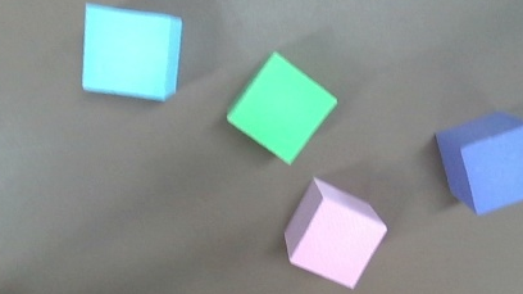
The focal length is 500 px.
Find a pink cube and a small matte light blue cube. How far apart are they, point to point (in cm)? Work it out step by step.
Pink cube: pixel (335, 233), depth ≈ 40.1 cm
Small matte light blue cube: pixel (491, 157), depth ≈ 39.1 cm
Offset across the image ≈ 13.7 cm
Depth offset = 40.1 − 39.1 = 1.0 cm
Total distance = √(offset across the image² + depth offset²) = √(13.7² + 1.0²) = 13.7 cm
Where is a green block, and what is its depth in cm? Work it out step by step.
Position in the image: (283, 105)
Edges: (256, 141), (306, 76)
Apparent size = √((306 − 256)² + (141 − 76)²) = 82 px
True size ≈ 6.2 cm
Depth = focal length × true size / apparent size = 500 × 6.2 / 82 = 37.8 cm
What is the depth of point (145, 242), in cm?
46.5
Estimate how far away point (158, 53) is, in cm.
36.5
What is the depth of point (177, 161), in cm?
44.5
